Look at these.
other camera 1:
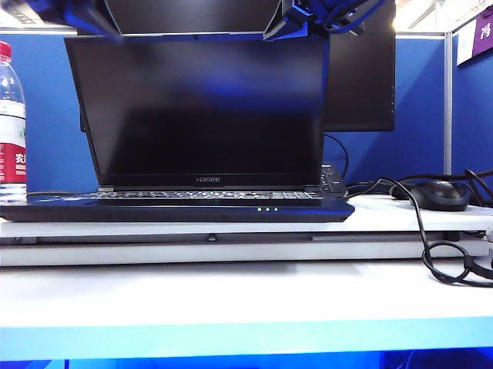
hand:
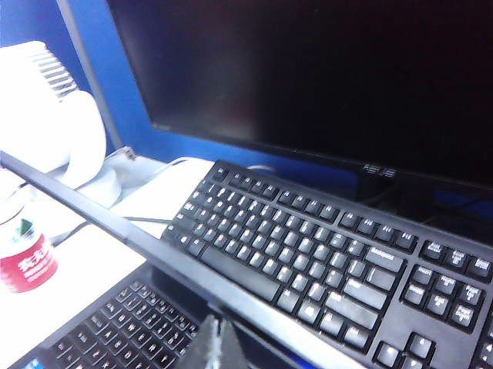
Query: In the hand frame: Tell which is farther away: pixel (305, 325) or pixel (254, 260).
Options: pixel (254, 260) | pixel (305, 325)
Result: pixel (254, 260)
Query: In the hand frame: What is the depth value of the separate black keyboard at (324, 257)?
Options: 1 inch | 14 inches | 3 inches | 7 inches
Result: 14 inches
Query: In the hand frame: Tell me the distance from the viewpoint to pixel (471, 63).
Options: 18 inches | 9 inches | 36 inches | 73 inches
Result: 9 inches
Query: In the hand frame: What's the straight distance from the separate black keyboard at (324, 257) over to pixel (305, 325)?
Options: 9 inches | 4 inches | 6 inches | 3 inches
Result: 3 inches
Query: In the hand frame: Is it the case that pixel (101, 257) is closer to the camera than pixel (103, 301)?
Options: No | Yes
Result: No
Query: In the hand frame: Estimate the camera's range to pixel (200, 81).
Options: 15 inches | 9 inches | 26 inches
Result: 15 inches
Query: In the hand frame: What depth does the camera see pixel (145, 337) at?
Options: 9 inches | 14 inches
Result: 14 inches
